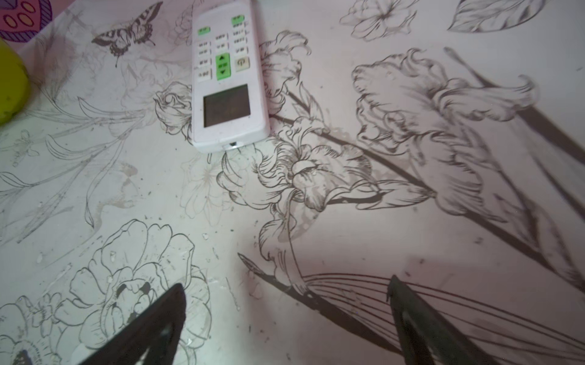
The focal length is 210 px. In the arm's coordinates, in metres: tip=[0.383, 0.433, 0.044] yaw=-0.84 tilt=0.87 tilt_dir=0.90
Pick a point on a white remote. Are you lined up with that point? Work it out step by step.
White remote: at (228, 107)
Going straight down, the gripper lands at: (293, 289)
Error right in the image ≈ -0.041 m
Error up in the image ≈ 0.111 m
Image right, in the arm's axes = (cos(yaw), sin(yaw)) = (cos(-0.84), sin(-0.84)) = (0.667, -0.745)
Image up, in the arm's axes = (-sin(yaw), cos(yaw)) = (0.745, 0.667)
Move = error right * image right + error up * image up = -0.041 * (0.667, -0.745) + 0.111 * (0.745, 0.667) = (0.055, 0.105) m
New position = tip + move = (0.383, 0.433) + (0.055, 0.105) = (0.438, 0.538) m
Distance to move = sqrt(0.055^2 + 0.105^2) = 0.119 m
Lined up (within 0.02 m)? 0.119 >= 0.02, so no
